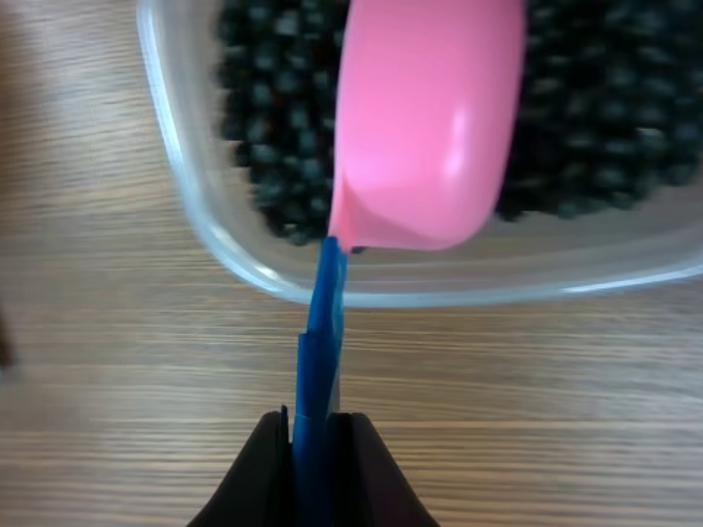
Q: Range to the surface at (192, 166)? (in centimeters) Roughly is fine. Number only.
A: 13
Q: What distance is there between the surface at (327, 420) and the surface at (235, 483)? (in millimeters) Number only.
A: 20
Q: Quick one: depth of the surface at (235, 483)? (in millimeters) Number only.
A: 65
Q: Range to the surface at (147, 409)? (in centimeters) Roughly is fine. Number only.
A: 25
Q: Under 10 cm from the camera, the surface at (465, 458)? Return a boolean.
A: false
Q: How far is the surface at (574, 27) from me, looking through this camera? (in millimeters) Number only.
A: 133
